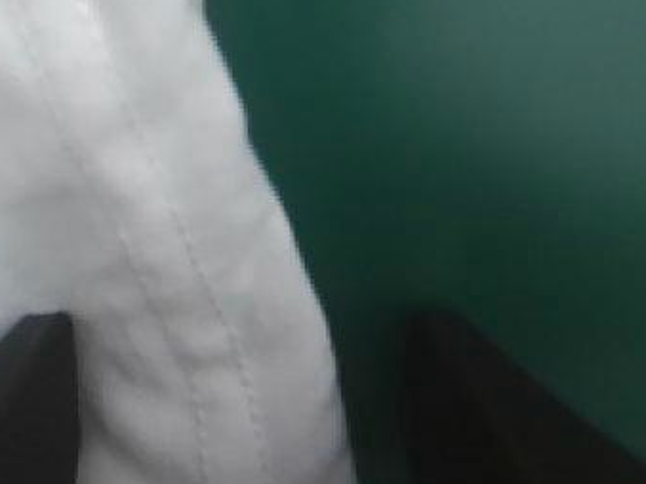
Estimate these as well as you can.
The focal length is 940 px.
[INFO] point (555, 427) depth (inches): 3.7
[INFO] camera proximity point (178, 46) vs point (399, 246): point (178, 46)
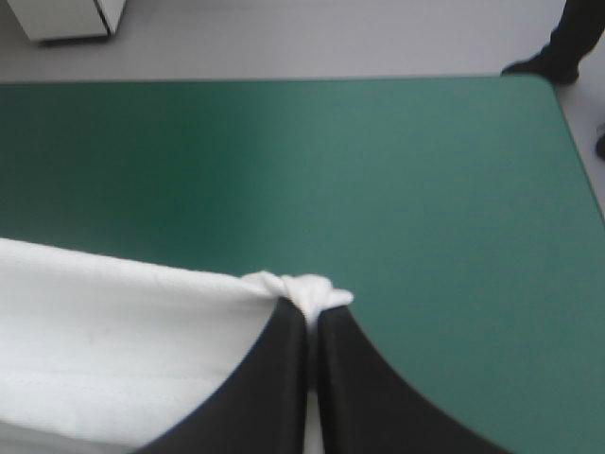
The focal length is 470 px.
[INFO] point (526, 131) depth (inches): 25.4
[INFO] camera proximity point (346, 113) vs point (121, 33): point (346, 113)
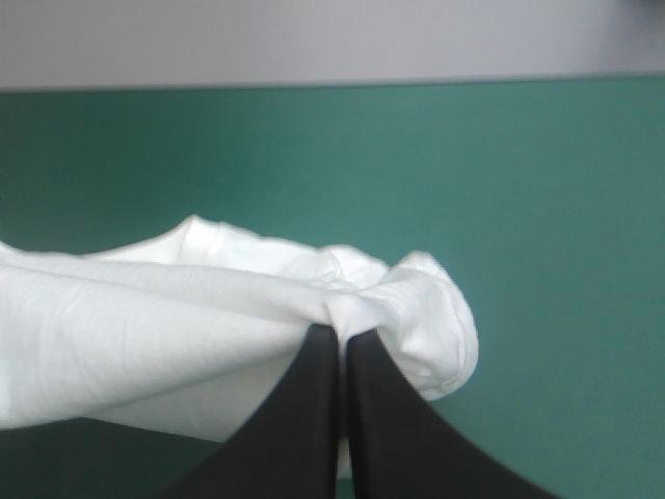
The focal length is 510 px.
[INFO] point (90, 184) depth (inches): 15.3
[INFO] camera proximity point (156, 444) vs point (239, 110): point (156, 444)
